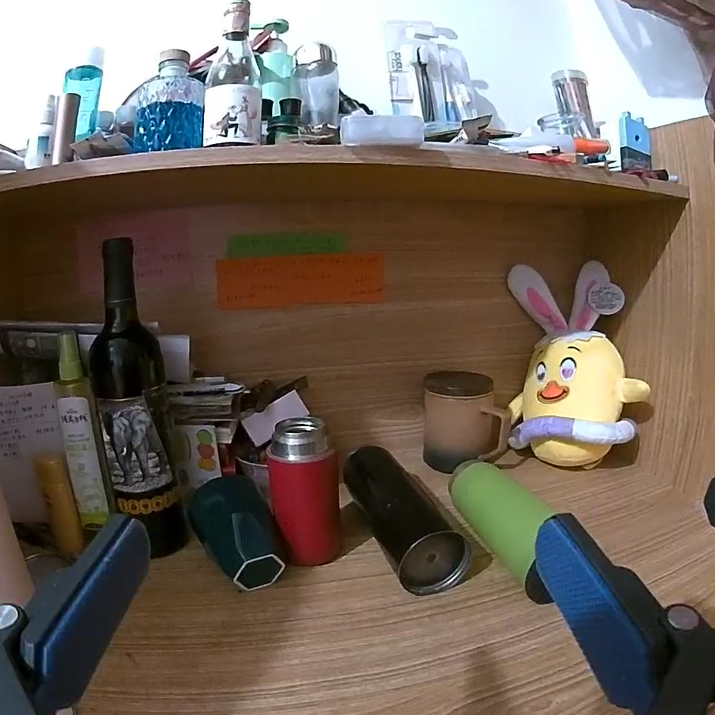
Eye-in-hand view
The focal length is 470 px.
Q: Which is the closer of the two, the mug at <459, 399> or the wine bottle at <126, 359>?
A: the wine bottle
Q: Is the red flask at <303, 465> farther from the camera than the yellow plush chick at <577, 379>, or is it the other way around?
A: the yellow plush chick
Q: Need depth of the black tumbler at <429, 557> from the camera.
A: 35.2 cm
